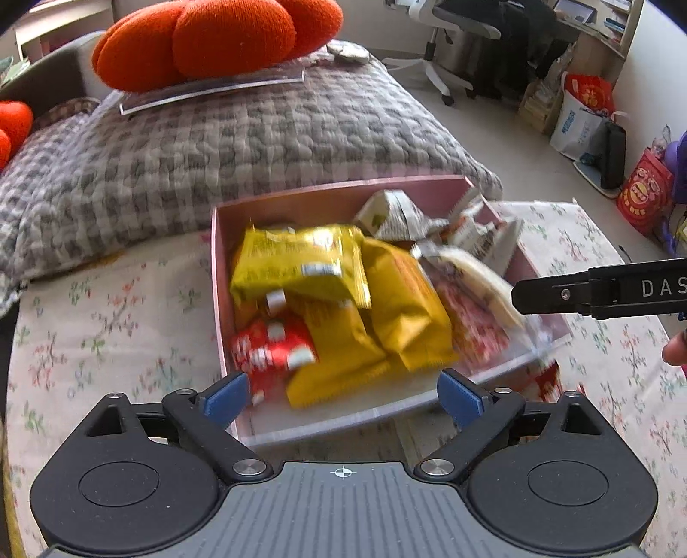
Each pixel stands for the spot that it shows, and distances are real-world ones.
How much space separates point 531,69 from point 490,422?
2096 millimetres

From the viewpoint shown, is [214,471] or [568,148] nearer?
[214,471]

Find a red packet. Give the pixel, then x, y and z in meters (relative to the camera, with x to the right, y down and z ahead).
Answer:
[271,348], at (-0.044, 0.031, 0.185)

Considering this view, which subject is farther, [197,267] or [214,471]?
[197,267]

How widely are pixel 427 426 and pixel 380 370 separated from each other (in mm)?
58

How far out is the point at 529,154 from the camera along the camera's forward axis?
3.955 ft

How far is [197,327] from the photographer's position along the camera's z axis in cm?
23.7

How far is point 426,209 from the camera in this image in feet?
1.048

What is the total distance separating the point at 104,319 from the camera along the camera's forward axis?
0.743 ft

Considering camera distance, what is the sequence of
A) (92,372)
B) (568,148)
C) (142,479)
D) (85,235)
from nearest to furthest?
(142,479), (92,372), (85,235), (568,148)

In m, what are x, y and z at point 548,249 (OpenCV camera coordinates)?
(0.247, -0.057, 0.332)

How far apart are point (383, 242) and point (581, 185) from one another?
1.466m

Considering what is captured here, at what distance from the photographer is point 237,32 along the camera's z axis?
0.758 ft

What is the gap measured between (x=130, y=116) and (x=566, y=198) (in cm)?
141.1

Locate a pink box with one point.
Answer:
(223, 275)

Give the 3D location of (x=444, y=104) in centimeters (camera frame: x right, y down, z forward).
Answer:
(50.6, -97.8, 136.1)

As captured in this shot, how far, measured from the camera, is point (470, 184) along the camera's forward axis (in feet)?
0.984

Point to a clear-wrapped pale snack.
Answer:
[477,279]

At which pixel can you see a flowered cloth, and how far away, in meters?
[107, 326], 0.223 meters

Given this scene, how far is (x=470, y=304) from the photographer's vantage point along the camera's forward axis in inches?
9.25

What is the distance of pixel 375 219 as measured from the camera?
0.260 m
